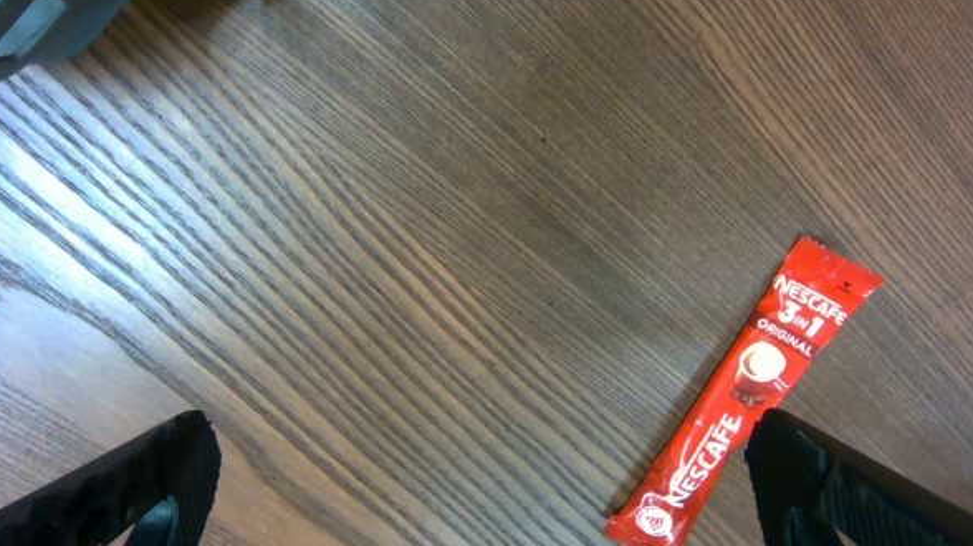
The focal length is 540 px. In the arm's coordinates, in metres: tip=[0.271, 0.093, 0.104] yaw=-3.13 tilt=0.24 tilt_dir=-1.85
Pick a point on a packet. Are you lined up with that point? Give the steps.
Packet: at (821, 287)
Spot straight below the gripper: (463, 267)
Error right in the image ≈ 0.145 m
Error up in the image ≈ -0.007 m
Image right, in the arm's axes = (cos(yaw), sin(yaw)) = (cos(-3.13), sin(-3.13)) = (-1.000, -0.012)
Image up, in the arm's axes = (-sin(yaw), cos(yaw)) = (0.012, -1.000)
Move = error right × image right + error up × image up = 0.145 × (-1.000, -0.012) + (-0.007) × (0.012, -1.000) = (-0.145, 0.005) m
New position = tip + move = (0.271, 0.093) + (-0.145, 0.005) = (0.126, 0.098) m
Length of the move = √((-0.145)² + 0.005²) = 0.145 m
Lined up (within 0.02 m)? 0.145 ≥ 0.02, so no
